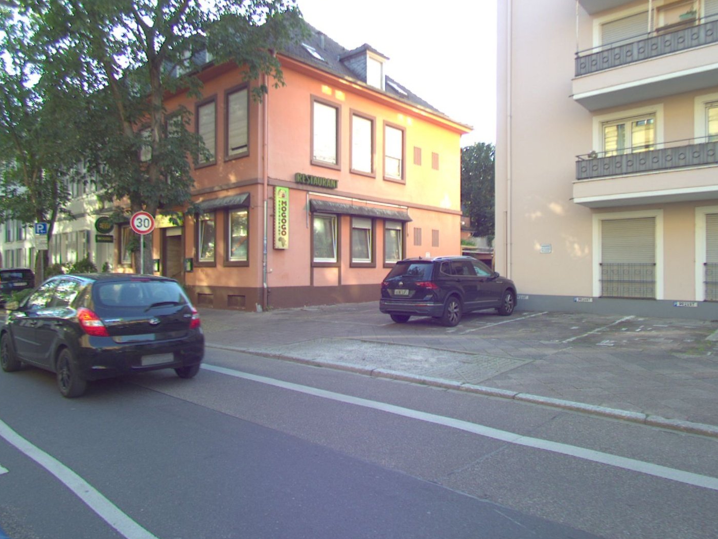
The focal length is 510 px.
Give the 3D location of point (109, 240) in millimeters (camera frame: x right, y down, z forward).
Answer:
(-11518, -1295, 24008)

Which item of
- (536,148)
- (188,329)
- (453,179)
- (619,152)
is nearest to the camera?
(188,329)

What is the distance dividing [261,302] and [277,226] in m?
2.47

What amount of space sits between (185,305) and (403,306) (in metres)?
6.61

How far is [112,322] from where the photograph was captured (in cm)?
573

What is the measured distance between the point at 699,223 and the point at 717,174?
162cm

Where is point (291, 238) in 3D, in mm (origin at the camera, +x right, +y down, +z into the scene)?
(-2325, -1044, 17592)

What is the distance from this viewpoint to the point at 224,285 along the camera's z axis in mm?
17768

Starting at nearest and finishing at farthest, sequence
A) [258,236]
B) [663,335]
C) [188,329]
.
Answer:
1. [188,329]
2. [663,335]
3. [258,236]

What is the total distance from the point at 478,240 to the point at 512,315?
2489 cm

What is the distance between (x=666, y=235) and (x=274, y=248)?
37.4 feet

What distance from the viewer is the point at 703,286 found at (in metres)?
12.1

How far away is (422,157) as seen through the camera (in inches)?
916

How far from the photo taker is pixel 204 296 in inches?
260

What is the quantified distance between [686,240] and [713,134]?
2.63m

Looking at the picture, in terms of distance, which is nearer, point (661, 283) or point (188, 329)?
point (188, 329)

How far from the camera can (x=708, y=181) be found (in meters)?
11.1

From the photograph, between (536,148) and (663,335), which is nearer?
(663,335)

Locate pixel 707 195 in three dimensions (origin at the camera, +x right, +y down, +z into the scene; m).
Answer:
(8.21, -1.68, 11.69)

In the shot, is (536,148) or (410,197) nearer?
(536,148)

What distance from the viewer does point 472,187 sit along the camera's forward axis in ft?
130

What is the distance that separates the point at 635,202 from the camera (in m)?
12.8

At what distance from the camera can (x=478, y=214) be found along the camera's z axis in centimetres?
3911
